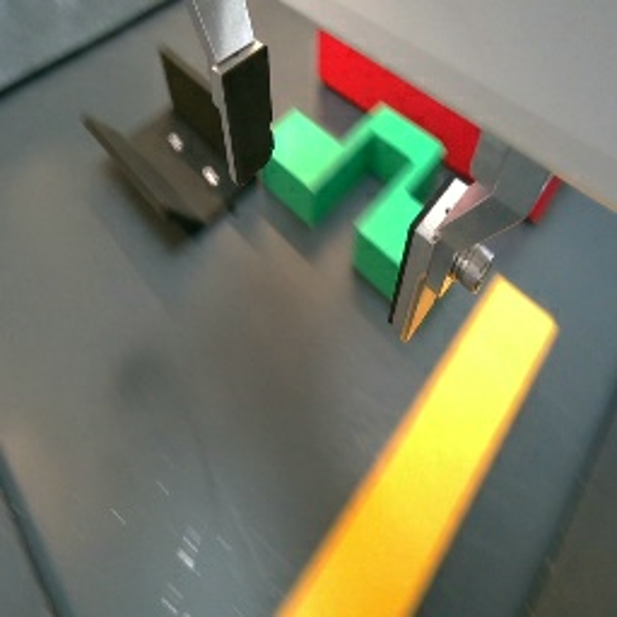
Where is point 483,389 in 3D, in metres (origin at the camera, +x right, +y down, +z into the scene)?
(0.097, 0.032, 0.199)

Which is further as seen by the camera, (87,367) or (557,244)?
(557,244)

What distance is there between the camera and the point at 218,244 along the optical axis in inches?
11.57

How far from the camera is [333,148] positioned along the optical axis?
29.5 cm

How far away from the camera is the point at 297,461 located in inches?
8.69

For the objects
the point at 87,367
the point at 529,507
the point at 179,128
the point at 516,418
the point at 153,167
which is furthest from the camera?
the point at 179,128

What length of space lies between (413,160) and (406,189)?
27 mm

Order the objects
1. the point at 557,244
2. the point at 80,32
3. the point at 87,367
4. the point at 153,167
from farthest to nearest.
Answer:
the point at 80,32, the point at 153,167, the point at 557,244, the point at 87,367

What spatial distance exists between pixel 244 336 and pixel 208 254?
0.211ft

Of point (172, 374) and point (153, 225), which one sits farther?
point (153, 225)

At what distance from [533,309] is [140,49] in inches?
17.22

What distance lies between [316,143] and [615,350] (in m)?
0.236

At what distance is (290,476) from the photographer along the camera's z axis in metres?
0.217

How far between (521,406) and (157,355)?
0.236 metres

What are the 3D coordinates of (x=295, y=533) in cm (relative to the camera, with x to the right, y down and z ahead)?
(-0.3, 9.2, 20.4)

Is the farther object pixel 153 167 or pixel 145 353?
pixel 153 167

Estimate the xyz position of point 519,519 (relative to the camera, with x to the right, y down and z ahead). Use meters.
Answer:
(0.120, 0.087, 0.205)

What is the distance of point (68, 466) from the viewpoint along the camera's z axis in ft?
0.727

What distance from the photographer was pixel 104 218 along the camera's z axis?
0.309 metres

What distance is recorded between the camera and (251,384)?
0.795ft

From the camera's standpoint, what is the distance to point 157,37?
1.420 feet

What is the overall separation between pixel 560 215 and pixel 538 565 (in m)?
0.208

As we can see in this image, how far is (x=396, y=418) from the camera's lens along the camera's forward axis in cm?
23.1
